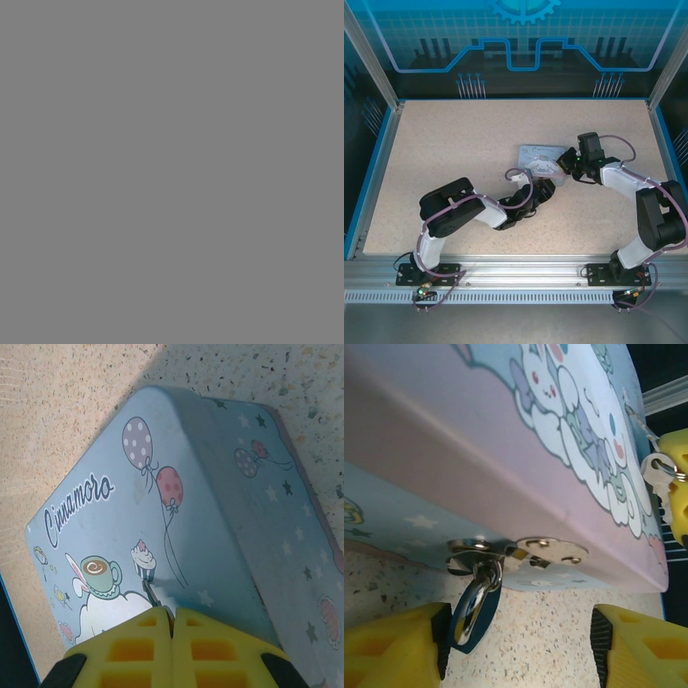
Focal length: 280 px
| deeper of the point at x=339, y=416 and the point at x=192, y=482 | the point at x=339, y=416 |
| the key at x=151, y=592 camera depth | 10.4 centimeters |
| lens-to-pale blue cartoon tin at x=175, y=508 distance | 8.7 centimeters |
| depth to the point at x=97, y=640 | 7.0 centimeters |
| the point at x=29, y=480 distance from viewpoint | 38.1 centimeters |
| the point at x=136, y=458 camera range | 9.5 centimeters |
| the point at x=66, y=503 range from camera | 13.9 centimeters |
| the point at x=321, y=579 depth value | 10.4 centimeters |
